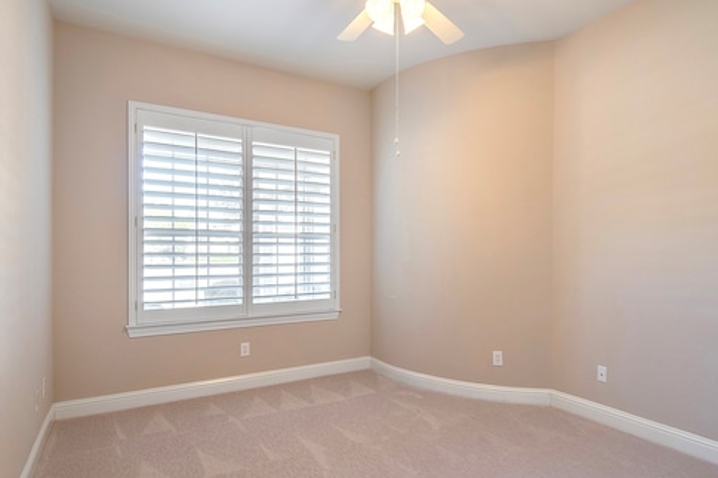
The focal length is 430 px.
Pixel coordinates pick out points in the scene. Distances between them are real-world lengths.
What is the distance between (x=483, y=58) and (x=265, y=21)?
1.72 meters

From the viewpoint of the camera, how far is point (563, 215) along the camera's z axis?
3.27 m

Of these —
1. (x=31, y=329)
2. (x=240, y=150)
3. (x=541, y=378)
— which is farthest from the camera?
(x=240, y=150)

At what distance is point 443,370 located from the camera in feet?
12.1

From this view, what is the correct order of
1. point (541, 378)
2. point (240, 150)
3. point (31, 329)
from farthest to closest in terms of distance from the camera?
point (240, 150) → point (541, 378) → point (31, 329)

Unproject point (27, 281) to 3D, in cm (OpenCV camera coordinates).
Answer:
(-179, 24, 254)

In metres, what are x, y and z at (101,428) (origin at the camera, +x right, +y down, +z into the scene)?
(-1.77, 1.33, 3.13)

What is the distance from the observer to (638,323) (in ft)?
8.92

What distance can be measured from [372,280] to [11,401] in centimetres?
299

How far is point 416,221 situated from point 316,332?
1468 mm

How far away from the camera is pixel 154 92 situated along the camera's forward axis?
3.71 metres

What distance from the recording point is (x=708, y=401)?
2.32 meters

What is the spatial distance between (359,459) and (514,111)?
282cm

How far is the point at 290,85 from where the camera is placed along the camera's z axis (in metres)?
4.24

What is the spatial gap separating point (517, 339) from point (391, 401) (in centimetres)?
115

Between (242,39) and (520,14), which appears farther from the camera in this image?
(242,39)

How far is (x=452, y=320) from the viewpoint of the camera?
12.1ft

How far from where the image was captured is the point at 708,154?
239cm

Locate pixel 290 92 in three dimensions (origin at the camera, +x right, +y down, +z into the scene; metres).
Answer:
(-0.62, -1.37, 4.23)

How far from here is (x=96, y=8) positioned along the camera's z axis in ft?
10.6

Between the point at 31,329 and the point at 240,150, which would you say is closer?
the point at 31,329

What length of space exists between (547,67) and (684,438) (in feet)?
9.22
